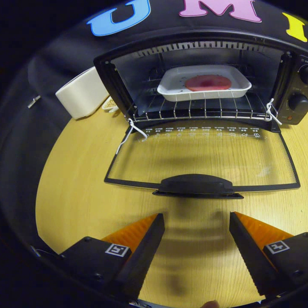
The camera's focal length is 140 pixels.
sensor-to-pixel (236, 198) distance = 159 mm
lens-to-black toaster oven at (300, 92) distance = 96 mm
pixel (235, 141) vs pixel (195, 129) nearer = Pixel (235, 141)
the white tray at (176, 87) camera range = 200 mm
nearer to lens (pixel (267, 205) / pixel (280, 161)) = Pixel (267, 205)
